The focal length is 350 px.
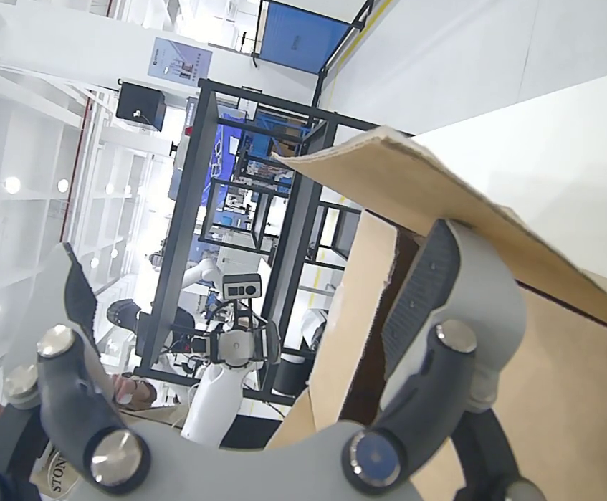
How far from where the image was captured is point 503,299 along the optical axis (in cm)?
8.5

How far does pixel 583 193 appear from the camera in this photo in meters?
0.332

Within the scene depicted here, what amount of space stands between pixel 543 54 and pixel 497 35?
336 mm

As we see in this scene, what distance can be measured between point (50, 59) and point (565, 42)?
4403 millimetres

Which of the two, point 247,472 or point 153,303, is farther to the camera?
point 153,303

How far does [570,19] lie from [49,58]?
4416 mm

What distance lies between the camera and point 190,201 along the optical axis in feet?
2.936

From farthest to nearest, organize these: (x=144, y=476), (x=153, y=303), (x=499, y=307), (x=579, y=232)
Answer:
1. (x=153, y=303)
2. (x=579, y=232)
3. (x=499, y=307)
4. (x=144, y=476)

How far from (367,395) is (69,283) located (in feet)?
0.945

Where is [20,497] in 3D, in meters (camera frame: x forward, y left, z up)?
(0.065, 0.056, -0.049)

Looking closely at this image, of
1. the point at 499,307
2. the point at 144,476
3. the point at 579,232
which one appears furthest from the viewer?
the point at 579,232

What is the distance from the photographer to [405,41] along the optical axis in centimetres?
232.5

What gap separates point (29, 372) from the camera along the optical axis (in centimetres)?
7.0

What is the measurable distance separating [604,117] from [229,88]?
0.743 metres

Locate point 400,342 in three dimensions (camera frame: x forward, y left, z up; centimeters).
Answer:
(9.5, -2.4, -2.4)

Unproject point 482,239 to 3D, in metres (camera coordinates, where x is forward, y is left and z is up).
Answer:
(0.096, -0.046, 0.002)

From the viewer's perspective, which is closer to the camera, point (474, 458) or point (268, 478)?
point (268, 478)

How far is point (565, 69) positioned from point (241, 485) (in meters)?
1.492

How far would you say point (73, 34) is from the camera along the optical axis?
316.9 cm

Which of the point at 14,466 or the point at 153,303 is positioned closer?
the point at 14,466

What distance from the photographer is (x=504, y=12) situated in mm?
1423

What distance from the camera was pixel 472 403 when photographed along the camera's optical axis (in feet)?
0.282

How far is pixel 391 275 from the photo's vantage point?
28.3cm
